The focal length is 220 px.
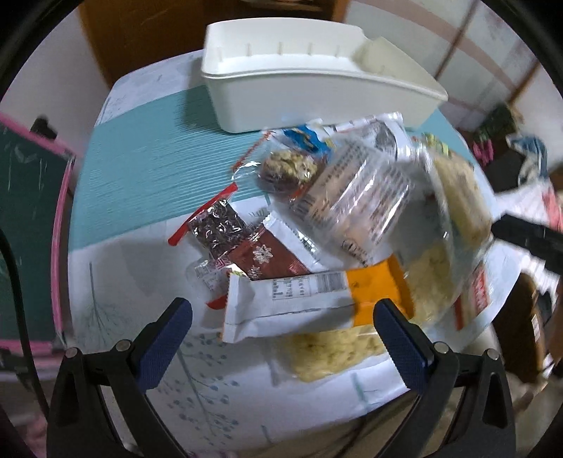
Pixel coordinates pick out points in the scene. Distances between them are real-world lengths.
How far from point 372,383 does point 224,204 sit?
0.653 ft

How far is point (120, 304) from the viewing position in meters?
0.152

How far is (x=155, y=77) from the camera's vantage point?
0.881 feet

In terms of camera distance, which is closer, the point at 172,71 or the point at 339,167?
the point at 339,167

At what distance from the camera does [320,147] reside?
0.200 metres

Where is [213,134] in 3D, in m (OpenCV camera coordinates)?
(-0.076, -0.119, 0.219)

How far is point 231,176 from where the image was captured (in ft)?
0.657

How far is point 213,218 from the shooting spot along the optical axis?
164 millimetres

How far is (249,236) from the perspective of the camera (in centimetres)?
16.5

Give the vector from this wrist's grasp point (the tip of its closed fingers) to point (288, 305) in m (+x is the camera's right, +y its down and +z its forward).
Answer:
(0.005, 0.006, -0.003)

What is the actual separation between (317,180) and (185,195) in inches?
4.85

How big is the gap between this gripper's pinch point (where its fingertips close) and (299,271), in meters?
0.037

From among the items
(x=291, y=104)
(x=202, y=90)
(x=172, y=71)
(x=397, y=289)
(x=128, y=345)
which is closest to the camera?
(x=128, y=345)

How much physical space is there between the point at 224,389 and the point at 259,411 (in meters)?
0.034

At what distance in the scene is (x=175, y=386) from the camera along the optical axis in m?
0.135

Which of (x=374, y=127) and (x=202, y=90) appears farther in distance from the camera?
(x=202, y=90)

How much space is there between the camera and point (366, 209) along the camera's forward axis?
15.1 centimetres

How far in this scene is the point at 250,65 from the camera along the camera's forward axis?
0.912ft

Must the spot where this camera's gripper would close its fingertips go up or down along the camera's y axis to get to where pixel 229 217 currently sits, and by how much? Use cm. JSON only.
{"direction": "up", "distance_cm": 5.1}

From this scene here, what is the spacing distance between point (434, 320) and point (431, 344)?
132 millimetres

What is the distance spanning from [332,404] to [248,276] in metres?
0.130

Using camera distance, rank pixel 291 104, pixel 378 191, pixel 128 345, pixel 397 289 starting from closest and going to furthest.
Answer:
pixel 128 345 < pixel 397 289 < pixel 378 191 < pixel 291 104

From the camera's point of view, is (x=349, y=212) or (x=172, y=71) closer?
(x=349, y=212)

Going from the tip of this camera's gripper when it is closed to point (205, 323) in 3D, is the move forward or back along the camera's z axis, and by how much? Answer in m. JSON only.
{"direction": "forward", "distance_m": 0.026}

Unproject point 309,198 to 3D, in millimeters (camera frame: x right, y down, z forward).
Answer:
(24, -32, 173)

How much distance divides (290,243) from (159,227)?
12.1 cm

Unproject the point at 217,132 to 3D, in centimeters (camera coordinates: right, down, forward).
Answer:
(-7.2, -12.2, 22.0)
